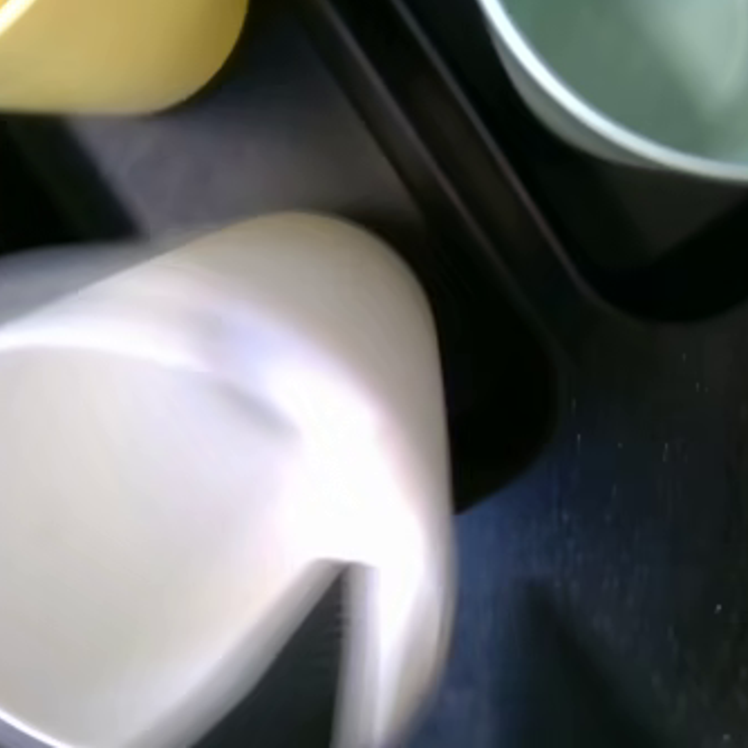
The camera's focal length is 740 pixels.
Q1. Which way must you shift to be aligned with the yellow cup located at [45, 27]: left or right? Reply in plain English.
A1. For alignment with the yellow cup located at [45, 27], the direction of travel is left.

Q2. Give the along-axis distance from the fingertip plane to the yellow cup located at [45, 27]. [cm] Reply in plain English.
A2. Projected onto the approach axis, the distance from the fingertips to the yellow cup located at [45, 27] comes to 2.2 centimeters.

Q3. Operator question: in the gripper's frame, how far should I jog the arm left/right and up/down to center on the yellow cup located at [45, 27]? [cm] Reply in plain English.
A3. To line the gripper up with the yellow cup located at [45, 27] in its own frame, it should move 4.6 centimeters left and 7.0 centimeters up.

